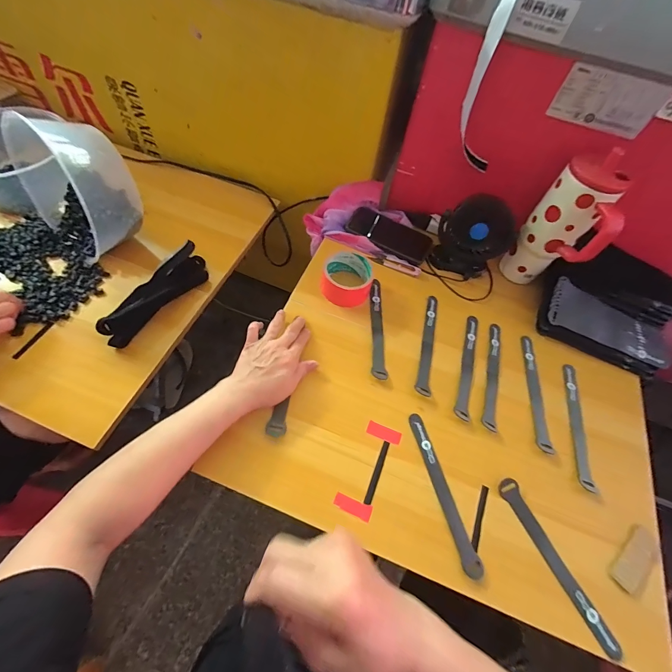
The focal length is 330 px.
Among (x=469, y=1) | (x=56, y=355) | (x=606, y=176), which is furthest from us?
(x=56, y=355)

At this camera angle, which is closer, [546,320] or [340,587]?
[340,587]

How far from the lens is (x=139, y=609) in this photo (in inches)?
30.00

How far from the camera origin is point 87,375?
535 mm

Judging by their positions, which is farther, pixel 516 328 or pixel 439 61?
pixel 516 328

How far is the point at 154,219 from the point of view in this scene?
722 millimetres

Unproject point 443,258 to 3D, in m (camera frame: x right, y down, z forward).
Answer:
(0.204, -0.147, 0.635)

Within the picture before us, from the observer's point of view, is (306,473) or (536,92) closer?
(306,473)

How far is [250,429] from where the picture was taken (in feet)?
1.498

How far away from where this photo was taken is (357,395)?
0.492m

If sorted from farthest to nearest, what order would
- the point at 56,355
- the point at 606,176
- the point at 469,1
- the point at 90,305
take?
the point at 90,305, the point at 56,355, the point at 606,176, the point at 469,1

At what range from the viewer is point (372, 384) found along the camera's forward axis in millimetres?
500

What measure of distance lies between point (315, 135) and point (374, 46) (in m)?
0.217

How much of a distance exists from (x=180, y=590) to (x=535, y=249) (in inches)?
42.46

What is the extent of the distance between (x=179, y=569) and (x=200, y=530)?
9.2cm

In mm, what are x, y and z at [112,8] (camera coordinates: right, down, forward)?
(-400, -583, 587)

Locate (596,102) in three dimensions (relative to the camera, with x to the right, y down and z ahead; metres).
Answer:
(0.355, -0.318, 0.459)

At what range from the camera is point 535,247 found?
0.563 metres

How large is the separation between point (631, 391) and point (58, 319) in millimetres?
951

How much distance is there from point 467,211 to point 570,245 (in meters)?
0.167

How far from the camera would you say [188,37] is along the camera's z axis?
624 mm

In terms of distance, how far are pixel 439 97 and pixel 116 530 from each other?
2.362 feet

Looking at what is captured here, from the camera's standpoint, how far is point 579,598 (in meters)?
0.390
